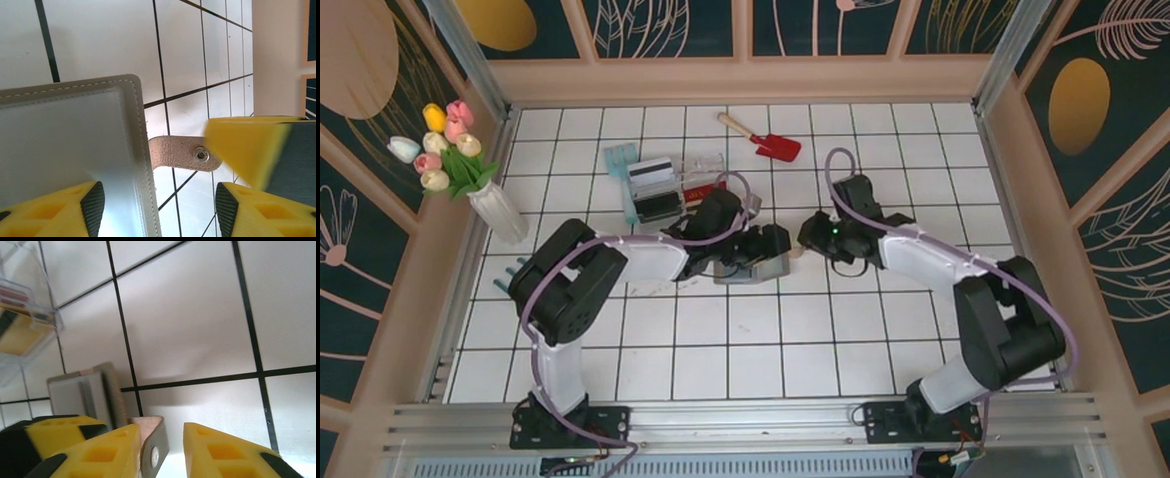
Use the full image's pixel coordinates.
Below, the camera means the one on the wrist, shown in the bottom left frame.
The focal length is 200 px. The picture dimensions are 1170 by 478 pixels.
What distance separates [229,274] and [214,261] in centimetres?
1.4

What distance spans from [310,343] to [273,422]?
5.1cm

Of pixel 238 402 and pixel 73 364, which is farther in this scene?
pixel 73 364

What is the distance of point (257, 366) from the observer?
0.397 feet

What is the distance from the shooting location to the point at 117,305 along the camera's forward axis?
174 millimetres

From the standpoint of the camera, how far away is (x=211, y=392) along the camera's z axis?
0.138 m

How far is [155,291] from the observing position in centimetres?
15.3

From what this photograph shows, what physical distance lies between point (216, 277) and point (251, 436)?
0.351 feet

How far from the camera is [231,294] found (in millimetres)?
124

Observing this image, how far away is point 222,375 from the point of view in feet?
0.435

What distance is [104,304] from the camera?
0.182 metres

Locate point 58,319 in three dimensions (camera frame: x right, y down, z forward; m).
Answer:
(-0.112, -0.047, 0.218)

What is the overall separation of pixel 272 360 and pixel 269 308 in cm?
3.1

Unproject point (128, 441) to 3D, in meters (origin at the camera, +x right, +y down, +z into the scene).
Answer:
(-0.011, 0.030, 0.072)

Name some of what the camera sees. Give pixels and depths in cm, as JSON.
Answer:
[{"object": "holder panel", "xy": [81, 394], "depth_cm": 19.1}]

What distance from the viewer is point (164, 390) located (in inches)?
6.20

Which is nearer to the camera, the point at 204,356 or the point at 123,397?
the point at 204,356

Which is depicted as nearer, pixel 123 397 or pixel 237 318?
pixel 237 318
